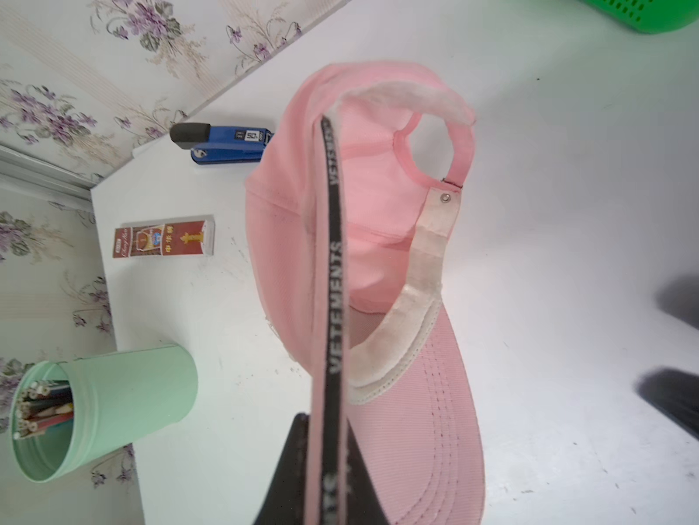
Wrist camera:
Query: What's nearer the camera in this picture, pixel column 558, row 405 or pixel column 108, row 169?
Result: pixel column 558, row 405
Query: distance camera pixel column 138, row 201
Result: 474 mm
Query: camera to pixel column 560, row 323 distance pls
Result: 307 mm
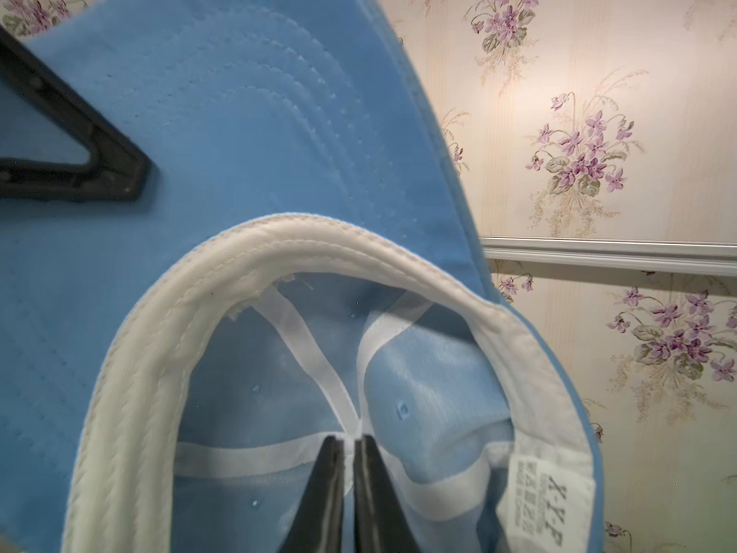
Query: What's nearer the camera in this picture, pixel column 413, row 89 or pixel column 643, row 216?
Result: pixel column 413, row 89
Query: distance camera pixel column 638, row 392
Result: 433 mm
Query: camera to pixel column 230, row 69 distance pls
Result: 86 mm
